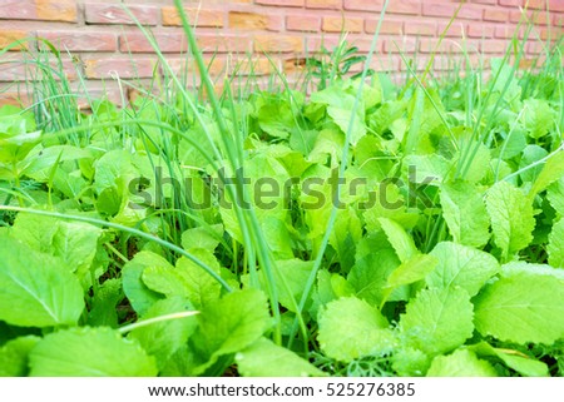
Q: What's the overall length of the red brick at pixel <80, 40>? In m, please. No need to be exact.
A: It comes to about 0.20 meters.
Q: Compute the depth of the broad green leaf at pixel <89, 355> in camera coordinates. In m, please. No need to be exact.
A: I'd say 0.62 meters.
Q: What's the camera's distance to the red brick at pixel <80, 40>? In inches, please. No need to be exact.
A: Looks like 76 inches.
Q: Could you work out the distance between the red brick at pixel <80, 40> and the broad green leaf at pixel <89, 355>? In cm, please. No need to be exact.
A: Around 146 centimeters, point to point.
